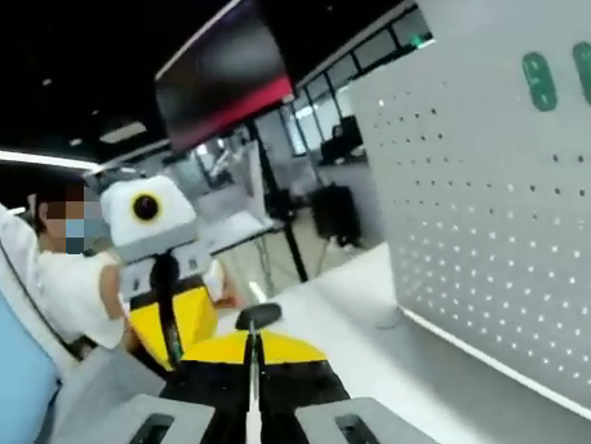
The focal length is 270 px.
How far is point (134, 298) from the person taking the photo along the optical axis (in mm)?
162

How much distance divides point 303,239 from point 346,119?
1.48m

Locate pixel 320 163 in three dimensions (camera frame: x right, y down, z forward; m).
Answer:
(0.293, -0.658, 3.047)

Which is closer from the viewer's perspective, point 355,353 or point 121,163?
point 355,353

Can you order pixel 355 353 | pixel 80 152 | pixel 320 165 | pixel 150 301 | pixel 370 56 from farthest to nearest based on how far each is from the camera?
pixel 80 152, pixel 370 56, pixel 320 165, pixel 355 353, pixel 150 301

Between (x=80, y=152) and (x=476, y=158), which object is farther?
(x=80, y=152)

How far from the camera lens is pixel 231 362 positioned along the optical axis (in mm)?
81

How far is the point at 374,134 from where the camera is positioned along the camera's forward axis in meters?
0.35

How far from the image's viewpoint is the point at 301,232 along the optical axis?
355.2cm

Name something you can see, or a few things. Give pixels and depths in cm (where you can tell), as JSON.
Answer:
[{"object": "mounting plate", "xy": [507, 245]}, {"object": "hook assembly", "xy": [256, 331]}, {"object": "desk", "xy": [391, 382], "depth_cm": 30.5}]

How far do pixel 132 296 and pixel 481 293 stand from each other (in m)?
0.35

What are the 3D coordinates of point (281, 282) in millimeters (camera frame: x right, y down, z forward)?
(-112, 534, 2396)

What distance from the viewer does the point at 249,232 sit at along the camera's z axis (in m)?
0.81

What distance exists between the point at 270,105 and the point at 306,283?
45.0cm

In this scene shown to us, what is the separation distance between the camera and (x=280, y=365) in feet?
0.26

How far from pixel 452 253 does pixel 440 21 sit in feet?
9.05

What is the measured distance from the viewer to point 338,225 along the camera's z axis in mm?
2652

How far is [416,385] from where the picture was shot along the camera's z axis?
0.28m
